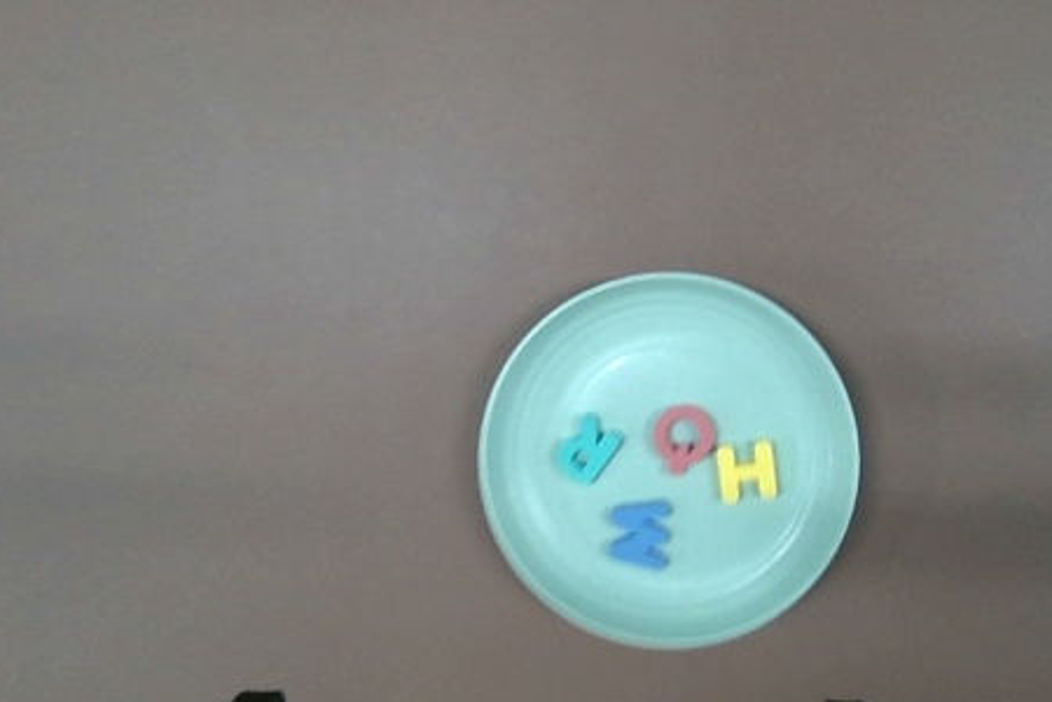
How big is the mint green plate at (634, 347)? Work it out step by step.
Physical size ~ 19.9 cm
Opposite edges: (480, 460), (859, 460)
Size in the image = 859 - 480 = 379 px
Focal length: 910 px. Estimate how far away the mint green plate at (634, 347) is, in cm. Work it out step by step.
Depth = focal length * physical size / size in the image = 910 * 19.9 / 379 = 47.8 cm
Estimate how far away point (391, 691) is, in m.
0.534
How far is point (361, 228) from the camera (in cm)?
50.1
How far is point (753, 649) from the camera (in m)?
0.512
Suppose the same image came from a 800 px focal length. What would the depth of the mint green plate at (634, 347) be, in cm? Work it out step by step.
Depth = focal length * physical size / size in the image = 800 * 19.9 / 379 = 42.0 cm
